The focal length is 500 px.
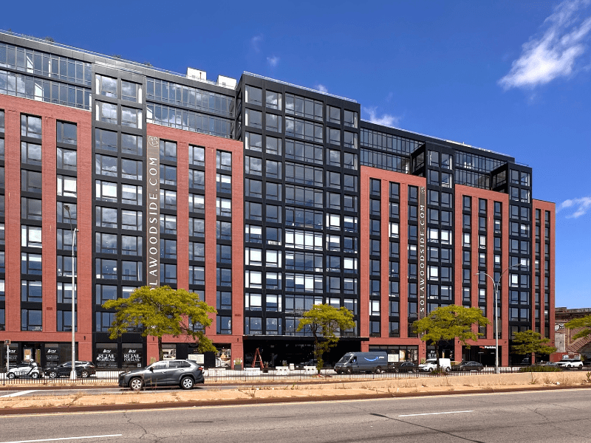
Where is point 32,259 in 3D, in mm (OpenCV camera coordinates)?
(-29697, 4293, 56599)

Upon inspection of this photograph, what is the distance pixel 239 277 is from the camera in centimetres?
6617

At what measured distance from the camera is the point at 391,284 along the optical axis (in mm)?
77732

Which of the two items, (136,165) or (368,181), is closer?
(136,165)

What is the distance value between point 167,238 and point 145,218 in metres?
3.75

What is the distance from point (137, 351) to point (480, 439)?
54.3 m

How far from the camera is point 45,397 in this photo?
18644 millimetres

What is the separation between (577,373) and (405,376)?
18364 millimetres

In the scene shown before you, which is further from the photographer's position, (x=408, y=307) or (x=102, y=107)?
(x=408, y=307)

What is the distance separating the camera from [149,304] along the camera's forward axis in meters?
45.3

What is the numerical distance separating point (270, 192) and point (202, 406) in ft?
174

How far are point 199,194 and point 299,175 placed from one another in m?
14.8

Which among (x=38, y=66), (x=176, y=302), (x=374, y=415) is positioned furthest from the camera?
(x=38, y=66)

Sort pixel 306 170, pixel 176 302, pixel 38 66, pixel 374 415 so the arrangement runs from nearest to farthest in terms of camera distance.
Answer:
pixel 374 415 → pixel 176 302 → pixel 38 66 → pixel 306 170

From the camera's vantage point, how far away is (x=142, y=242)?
204 feet

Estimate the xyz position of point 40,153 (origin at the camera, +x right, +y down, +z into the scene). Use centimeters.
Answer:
(-2940, -778, 5782)

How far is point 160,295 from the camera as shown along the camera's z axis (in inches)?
1773

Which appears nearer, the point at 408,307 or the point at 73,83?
the point at 73,83

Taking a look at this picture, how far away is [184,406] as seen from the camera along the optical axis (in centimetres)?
1803

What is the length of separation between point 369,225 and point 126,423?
64280 millimetres

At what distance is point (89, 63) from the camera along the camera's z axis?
209 ft

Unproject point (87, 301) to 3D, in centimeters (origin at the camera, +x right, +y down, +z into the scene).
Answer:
(-2411, 930, 5821)

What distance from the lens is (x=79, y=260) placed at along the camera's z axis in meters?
58.5
